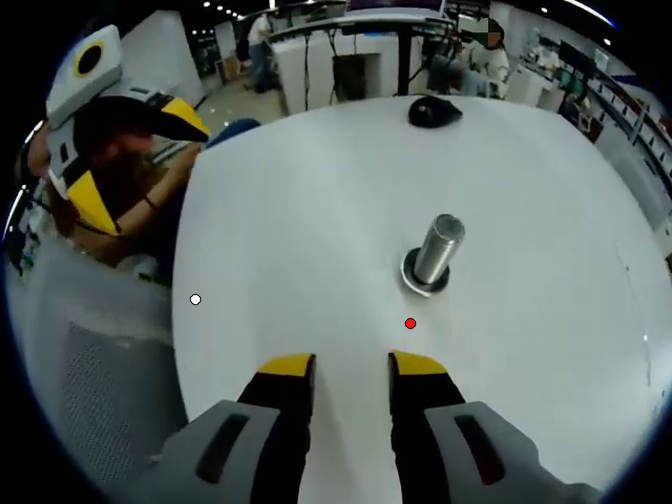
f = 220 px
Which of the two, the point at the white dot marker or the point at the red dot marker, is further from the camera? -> the point at the white dot marker
